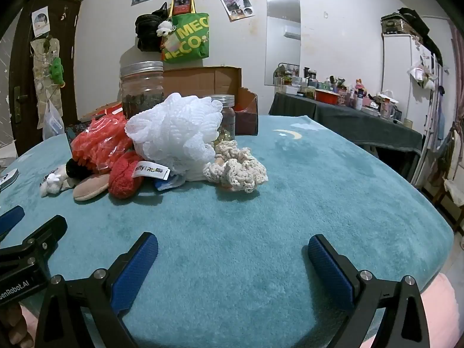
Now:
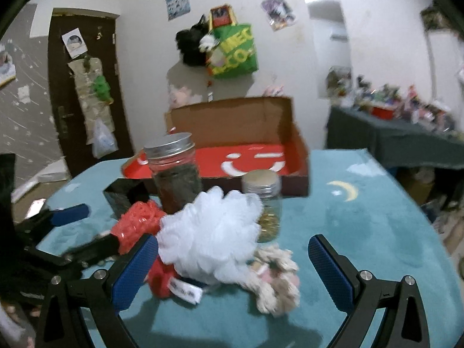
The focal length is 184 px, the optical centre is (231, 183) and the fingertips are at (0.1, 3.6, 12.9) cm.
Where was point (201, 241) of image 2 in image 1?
[171, 119]
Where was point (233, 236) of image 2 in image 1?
[202, 114]
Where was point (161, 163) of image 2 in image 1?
[133, 80]
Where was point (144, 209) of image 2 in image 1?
[113, 116]
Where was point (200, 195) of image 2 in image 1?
[170, 95]
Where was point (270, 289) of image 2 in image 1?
[239, 164]
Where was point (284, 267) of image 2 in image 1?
[247, 157]
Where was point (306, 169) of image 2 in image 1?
[255, 108]
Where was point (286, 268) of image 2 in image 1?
[249, 158]
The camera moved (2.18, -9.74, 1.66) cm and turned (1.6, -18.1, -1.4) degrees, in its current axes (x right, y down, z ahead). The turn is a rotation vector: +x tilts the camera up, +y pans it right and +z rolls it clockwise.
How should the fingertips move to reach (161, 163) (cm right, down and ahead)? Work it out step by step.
Same point in image 1: (133, 80)
Lens distortion: too large to triangulate
Depth ≈ 17.8 cm
Right of the camera ≈ -7.3 cm
Down from the camera ≈ -2.1 cm
Offset = (right, down, depth) - fingertips = (-7.3, -2.1, 17.8) - (0.1, 3.6, 12.9) = (-7.4, -5.7, 4.9) cm
Would the fingertips close on that exact spot? no
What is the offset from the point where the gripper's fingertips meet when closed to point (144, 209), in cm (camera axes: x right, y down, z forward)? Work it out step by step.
Same point in image 1: (113, 116)
Lens distortion: too large to triangulate
Depth ≈ 17.7 cm
Right of the camera ≈ -9.2 cm
Down from the camera ≈ 2.7 cm
Offset = (right, down, depth) - fingertips = (-9.2, 2.7, 17.7) - (0.1, 3.6, 12.9) = (-9.3, -0.9, 4.8) cm
Would the fingertips close on that exact spot? no
